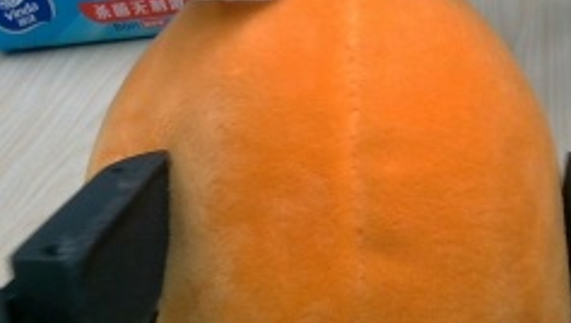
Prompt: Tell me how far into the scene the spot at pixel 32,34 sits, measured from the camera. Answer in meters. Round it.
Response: 0.29

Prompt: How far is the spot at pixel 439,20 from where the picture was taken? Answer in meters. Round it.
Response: 0.08

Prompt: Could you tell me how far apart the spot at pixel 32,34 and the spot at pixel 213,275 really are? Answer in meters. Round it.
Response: 0.26

